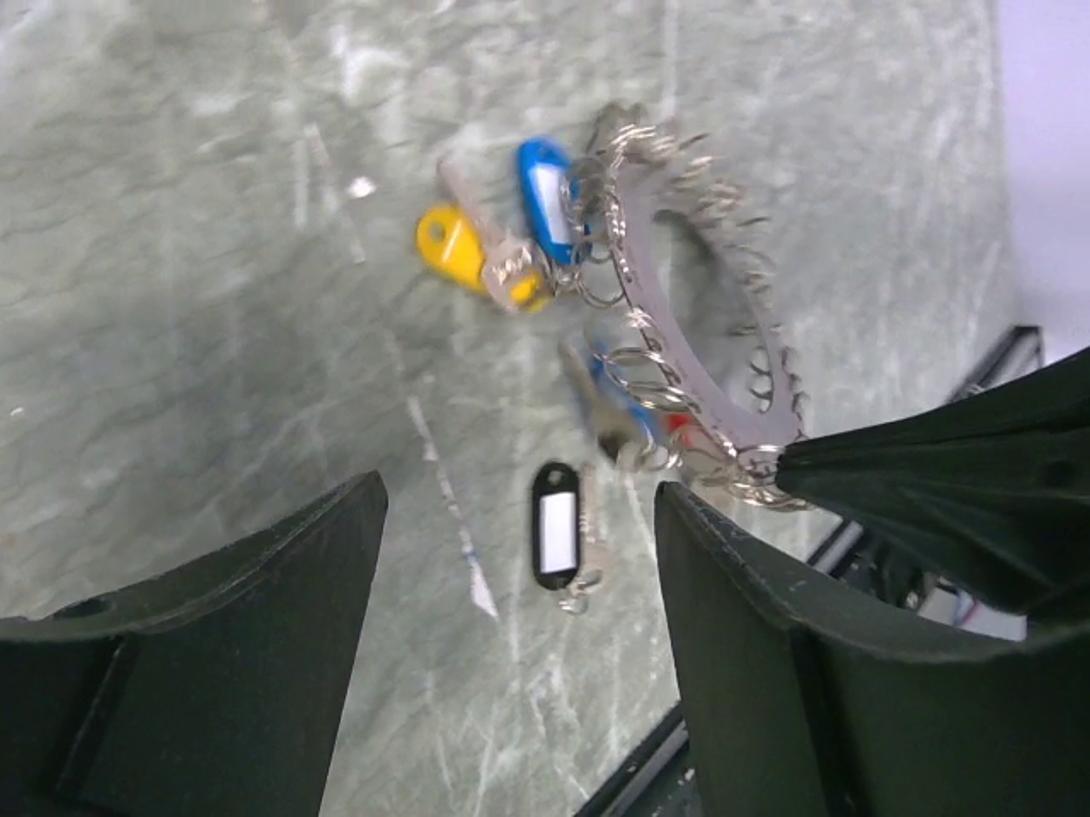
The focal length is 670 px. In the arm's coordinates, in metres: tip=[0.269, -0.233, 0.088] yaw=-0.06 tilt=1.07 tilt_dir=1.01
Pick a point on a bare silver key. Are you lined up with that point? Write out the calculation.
Bare silver key: pixel (513, 259)
Spot straight below the gripper: (367, 469)
Error right in the image: about 0.047 m
Error up in the image: about 0.070 m
Image right, in the arm's axes = (cos(yaw), sin(yaw)) = (cos(-0.06), sin(-0.06)) = (0.998, -0.060)
Image up, in the arm's axes = (-sin(yaw), cos(yaw)) = (0.060, 0.998)
Move = error right * image right + error up * image up = 0.047 * (0.998, -0.060) + 0.070 * (0.060, 0.998) = (0.051, 0.067) m
Target = tip + move = (0.269, -0.233) + (0.051, 0.067) = (0.320, -0.166) m
Length of the move = sqrt(0.051^2 + 0.067^2) = 0.084 m
Lined up (within 0.02 m)? 0.084 >= 0.02, so no
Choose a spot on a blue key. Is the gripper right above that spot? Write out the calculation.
Blue key: pixel (542, 160)
Spot straight below the gripper: (367, 469)
Error right in the image: about 0.057 m
Error up in the image: about 0.106 m
Image right, in the arm's axes = (cos(yaw), sin(yaw)) = (cos(-0.06), sin(-0.06)) = (0.998, -0.060)
Image up, in the arm's axes = (-sin(yaw), cos(yaw)) = (0.060, 0.998)
Move = error right * image right + error up * image up = 0.057 * (0.998, -0.060) + 0.106 * (0.060, 0.998) = (0.063, 0.102) m
Target = tip + move = (0.269, -0.233) + (0.063, 0.102) = (0.332, -0.131) m
Length of the move = sqrt(0.063^2 + 0.102^2) = 0.120 m
Lined up (within 0.02 m)? 0.120 >= 0.02, so no
